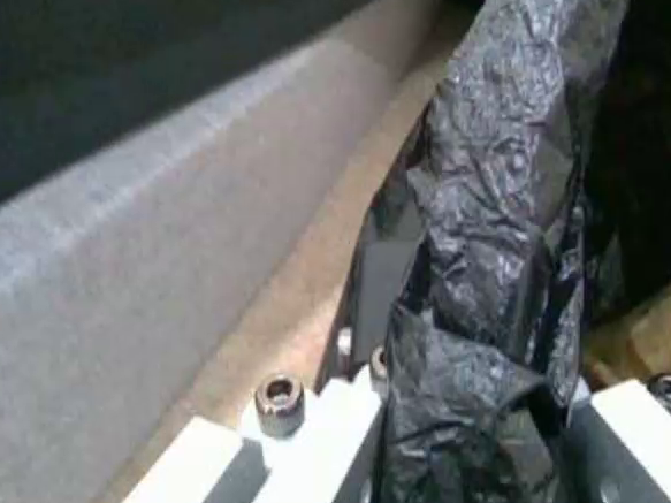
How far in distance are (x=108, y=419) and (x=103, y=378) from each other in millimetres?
30

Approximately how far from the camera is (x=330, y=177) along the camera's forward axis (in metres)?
0.656

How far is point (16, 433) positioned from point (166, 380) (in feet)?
0.397

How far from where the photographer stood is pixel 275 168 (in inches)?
20.28

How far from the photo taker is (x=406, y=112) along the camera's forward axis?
0.799 m

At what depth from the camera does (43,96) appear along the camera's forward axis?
318mm

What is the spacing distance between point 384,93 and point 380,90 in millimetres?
28

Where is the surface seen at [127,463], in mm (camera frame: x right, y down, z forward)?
(-153, 117, 440)

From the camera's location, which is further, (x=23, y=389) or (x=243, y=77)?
(x=243, y=77)

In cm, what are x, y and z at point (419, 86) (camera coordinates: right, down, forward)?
(12.9, -18.8, 84.2)

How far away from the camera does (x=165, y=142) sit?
390mm

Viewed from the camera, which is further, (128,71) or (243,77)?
(243,77)

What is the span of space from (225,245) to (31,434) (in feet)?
0.565

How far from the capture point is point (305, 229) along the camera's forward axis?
62.0 centimetres

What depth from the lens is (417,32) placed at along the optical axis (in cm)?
84.2

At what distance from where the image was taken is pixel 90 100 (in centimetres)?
34.2

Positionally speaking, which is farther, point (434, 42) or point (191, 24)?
point (434, 42)
